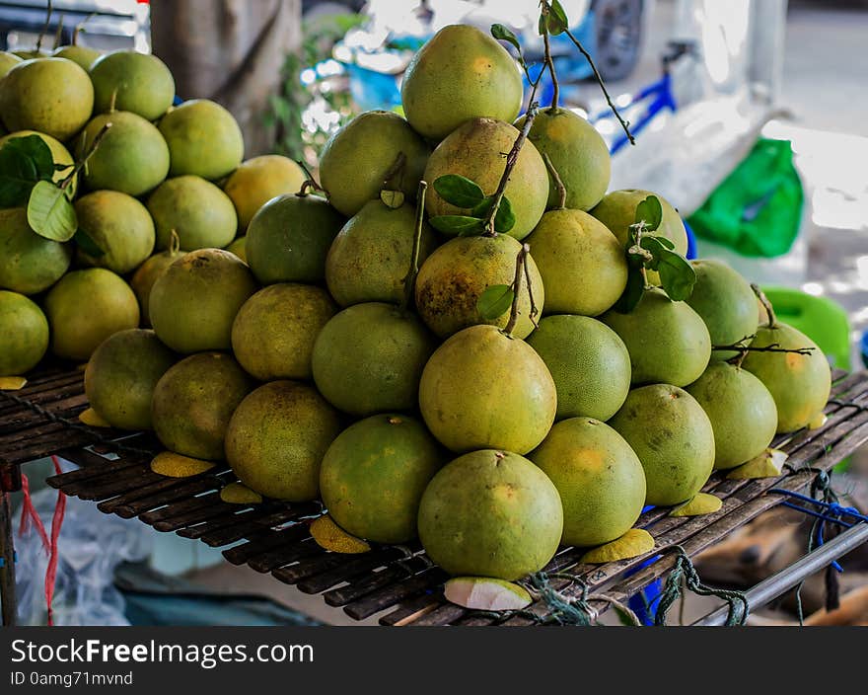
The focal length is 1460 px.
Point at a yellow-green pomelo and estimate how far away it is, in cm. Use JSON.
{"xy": [490, 516], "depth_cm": 141.5}
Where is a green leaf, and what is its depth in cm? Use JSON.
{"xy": [51, 212], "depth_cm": 191.6}
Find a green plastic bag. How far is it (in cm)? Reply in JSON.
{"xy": [755, 203], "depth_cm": 331.8}
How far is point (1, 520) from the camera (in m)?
1.818
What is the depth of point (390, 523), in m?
1.489
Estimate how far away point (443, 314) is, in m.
1.535
